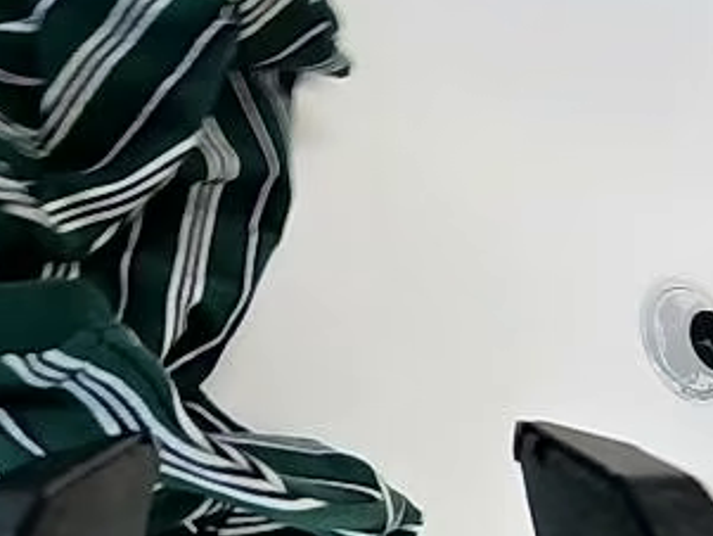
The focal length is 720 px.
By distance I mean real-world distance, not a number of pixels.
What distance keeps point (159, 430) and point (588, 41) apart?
32.5 centimetres

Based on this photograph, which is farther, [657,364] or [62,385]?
[657,364]

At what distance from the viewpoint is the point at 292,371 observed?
23.3cm

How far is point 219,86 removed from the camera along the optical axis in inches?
8.45

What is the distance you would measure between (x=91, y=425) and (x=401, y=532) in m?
0.106

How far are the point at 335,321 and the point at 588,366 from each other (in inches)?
5.01

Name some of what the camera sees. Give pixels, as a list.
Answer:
- bunched shirt (17, 285)

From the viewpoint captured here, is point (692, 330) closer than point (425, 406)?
No

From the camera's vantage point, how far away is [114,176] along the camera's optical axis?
196 millimetres

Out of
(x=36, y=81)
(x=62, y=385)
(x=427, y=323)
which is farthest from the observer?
(x=427, y=323)

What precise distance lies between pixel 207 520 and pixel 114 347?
60 mm

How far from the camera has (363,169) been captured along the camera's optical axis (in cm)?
28.2

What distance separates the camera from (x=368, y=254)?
26.9cm

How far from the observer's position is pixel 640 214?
36.4 centimetres

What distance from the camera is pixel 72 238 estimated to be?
0.604 ft

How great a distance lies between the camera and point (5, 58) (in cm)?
19.8

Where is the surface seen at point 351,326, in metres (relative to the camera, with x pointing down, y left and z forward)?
(0.021, 0.002, 0.253)

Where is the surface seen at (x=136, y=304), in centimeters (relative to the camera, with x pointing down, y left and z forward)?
(1.1, 6.2, 20.3)
